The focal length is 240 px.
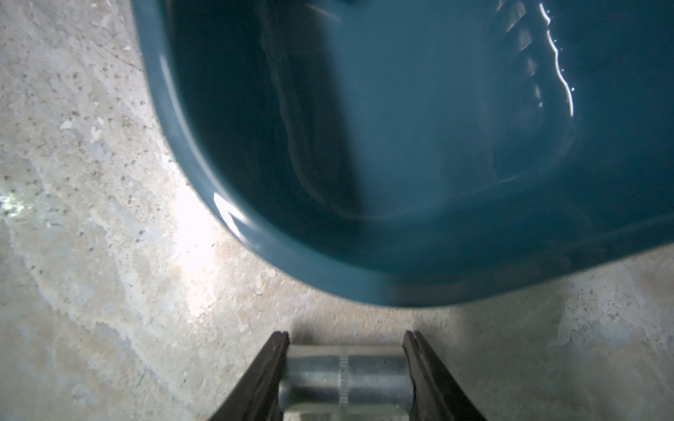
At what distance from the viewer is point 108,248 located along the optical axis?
10.3 centimetres

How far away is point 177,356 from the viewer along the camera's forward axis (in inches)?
4.00

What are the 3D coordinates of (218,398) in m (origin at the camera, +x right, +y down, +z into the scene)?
(-0.053, 0.076, 0.101)

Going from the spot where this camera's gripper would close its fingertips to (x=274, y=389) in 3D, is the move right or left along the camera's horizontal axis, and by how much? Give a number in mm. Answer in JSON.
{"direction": "left", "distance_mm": 24}

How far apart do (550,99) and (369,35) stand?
0.287ft

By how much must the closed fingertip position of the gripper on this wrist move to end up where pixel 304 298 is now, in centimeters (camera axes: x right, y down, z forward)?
(-1.7, -1.4, 0.9)

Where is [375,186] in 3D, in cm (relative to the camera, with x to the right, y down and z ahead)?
(1.5, -0.9, 10.6)

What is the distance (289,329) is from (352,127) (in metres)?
0.09

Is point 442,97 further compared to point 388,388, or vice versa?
point 442,97

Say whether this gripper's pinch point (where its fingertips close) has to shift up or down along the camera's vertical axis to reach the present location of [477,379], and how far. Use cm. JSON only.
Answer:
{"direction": "down", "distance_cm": 2.0}

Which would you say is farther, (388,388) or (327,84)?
(327,84)

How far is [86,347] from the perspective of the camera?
10.1 cm

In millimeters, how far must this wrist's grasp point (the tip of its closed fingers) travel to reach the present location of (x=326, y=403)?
19

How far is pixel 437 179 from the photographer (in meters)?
0.11

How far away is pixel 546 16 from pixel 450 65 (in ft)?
0.17

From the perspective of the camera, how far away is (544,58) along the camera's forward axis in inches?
4.31

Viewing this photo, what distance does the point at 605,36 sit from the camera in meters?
0.10

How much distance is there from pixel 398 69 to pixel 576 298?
0.13 meters

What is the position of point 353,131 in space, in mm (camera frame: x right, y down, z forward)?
(5, -32, 106)

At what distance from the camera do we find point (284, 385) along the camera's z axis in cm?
8.2

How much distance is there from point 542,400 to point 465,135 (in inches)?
4.56

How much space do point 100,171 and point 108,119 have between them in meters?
0.02

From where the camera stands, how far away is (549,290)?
4.26 inches

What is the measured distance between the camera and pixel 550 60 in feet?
0.36

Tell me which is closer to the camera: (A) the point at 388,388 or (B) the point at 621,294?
(A) the point at 388,388
